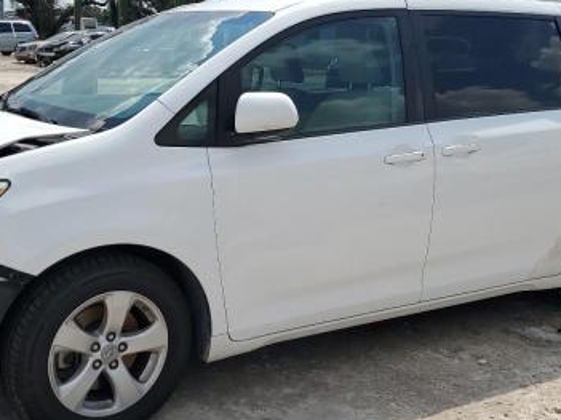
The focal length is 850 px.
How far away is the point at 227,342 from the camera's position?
12.2 feet

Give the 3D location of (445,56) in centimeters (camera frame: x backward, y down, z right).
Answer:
(-430, -78, 83)

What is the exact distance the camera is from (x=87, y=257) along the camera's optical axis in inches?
131

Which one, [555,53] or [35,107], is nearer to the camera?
[35,107]

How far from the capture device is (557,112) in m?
4.68

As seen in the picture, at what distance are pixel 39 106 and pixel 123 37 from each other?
27.9 inches

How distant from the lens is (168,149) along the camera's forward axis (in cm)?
347

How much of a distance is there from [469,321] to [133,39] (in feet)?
8.26

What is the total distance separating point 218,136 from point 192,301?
2.33ft

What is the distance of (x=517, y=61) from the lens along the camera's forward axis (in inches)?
182

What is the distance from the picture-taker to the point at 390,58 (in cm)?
413

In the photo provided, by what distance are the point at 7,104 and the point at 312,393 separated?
209 centimetres

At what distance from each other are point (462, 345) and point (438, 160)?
1142mm

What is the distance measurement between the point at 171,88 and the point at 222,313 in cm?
98

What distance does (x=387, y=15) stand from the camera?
4167 mm

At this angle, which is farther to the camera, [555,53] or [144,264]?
[555,53]

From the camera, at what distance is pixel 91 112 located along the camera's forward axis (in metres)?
3.71

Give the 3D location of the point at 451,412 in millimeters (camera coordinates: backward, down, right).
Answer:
(-3853, 931, 784)

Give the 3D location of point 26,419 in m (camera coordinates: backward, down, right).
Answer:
(-3.34, 0.83, -1.01)

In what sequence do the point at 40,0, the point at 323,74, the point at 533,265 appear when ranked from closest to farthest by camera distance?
the point at 323,74 → the point at 533,265 → the point at 40,0

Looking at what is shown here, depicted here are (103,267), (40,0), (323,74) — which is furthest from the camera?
(40,0)

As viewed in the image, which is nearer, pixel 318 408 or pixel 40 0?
pixel 318 408

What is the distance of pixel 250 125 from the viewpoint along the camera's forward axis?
3495 millimetres
